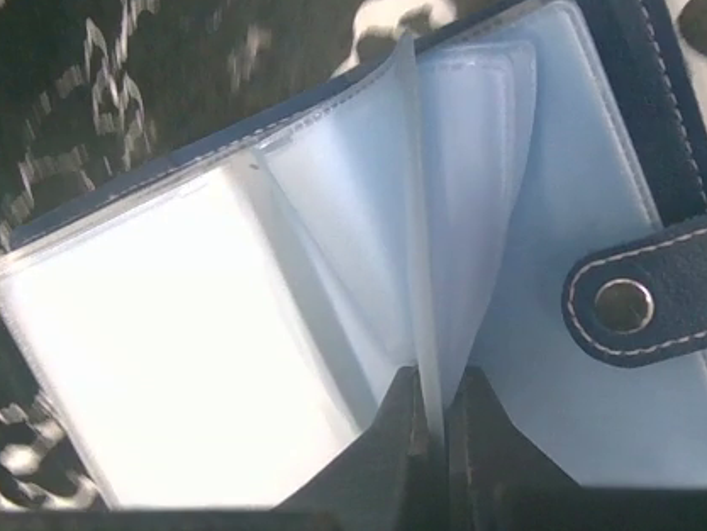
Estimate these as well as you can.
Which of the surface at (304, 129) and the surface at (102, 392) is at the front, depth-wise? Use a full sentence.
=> Of the surface at (102, 392) and the surface at (304, 129), the one nearer the lens is the surface at (304, 129).
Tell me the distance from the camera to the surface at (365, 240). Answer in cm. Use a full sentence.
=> The surface at (365, 240) appears at a camera distance of 13.9 cm.
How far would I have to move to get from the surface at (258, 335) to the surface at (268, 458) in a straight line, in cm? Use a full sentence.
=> As the crow flies, the surface at (258, 335) to the surface at (268, 458) is 2.9 cm.
